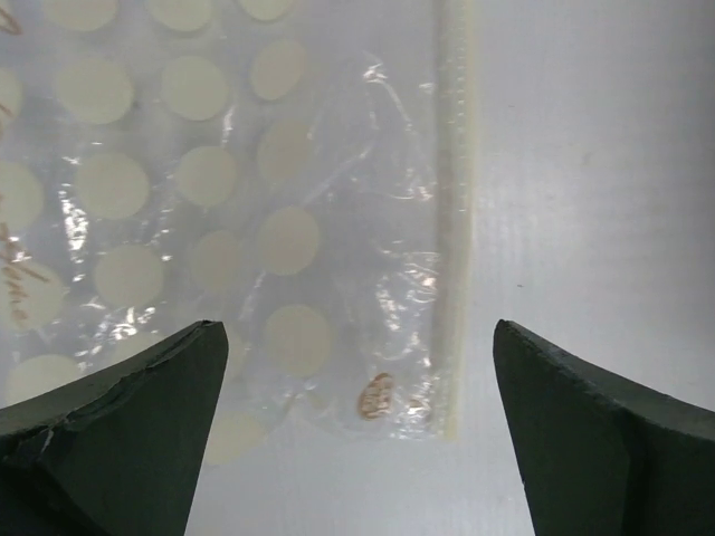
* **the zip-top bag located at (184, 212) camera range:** 251 mm
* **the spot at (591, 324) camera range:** 264 mm
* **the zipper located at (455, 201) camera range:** 256 mm
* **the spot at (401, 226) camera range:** 258 mm
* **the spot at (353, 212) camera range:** 255 mm
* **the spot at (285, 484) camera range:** 282 mm
